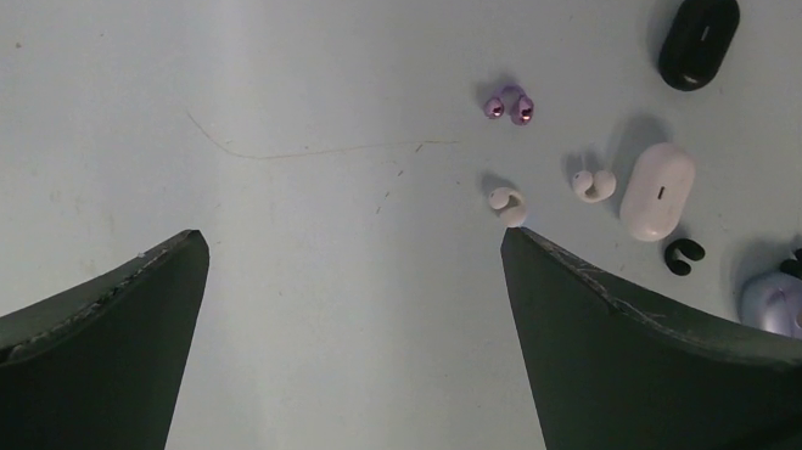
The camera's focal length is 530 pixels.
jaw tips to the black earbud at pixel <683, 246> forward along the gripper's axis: 12 cm.
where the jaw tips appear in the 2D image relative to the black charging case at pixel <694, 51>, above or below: Below.
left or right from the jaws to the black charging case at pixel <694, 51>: Right.
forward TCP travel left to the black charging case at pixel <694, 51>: 19 cm.
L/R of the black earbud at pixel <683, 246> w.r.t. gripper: Right.
